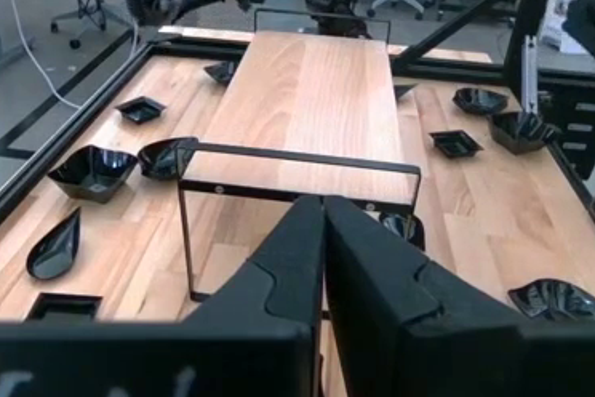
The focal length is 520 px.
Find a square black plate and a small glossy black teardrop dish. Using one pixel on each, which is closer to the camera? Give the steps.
Square black plate: at (453, 141), depth: about 79.9 cm
Small glossy black teardrop dish: at (55, 250), depth: about 55.2 cm
Depths: 55.2 < 79.9
Closer to the camera: small glossy black teardrop dish
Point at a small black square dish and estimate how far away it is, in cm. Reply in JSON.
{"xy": [93, 170], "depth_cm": 66.5}
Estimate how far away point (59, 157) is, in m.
0.722
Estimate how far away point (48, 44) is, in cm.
322.9
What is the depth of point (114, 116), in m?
0.834
